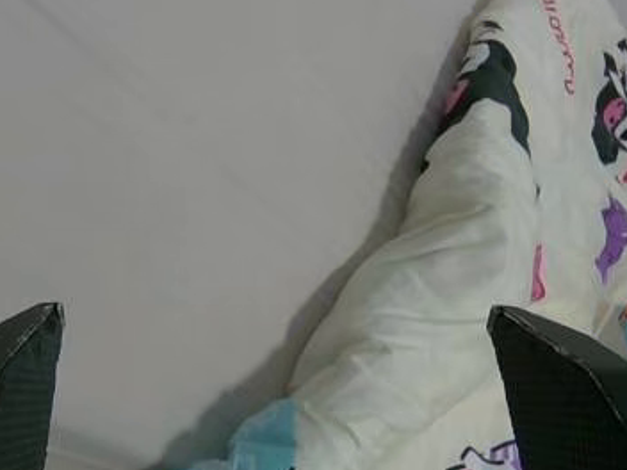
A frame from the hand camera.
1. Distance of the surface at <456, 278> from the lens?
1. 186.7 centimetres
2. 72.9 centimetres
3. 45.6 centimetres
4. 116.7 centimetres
3. 45.6 centimetres
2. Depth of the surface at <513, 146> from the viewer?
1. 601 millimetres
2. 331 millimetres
1. 601 millimetres
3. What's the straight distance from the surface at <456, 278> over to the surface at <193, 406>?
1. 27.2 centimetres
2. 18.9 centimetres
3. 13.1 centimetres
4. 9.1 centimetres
2. 18.9 centimetres
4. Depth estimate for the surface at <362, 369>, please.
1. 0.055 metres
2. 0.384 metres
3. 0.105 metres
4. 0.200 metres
2. 0.384 metres
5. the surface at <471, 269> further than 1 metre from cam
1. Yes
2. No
2. No
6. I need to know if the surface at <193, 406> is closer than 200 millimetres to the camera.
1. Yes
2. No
2. No
